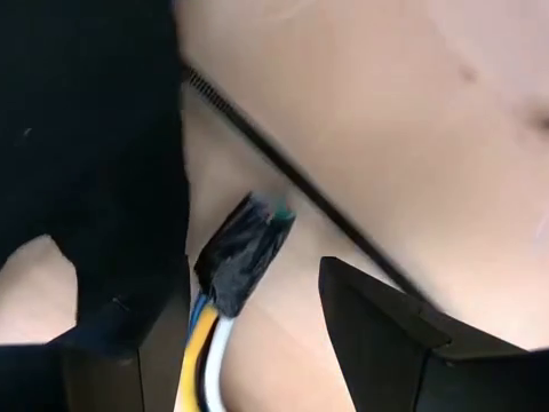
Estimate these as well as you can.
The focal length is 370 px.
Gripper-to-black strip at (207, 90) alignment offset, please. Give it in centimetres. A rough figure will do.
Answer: 2 cm left / 5 cm up
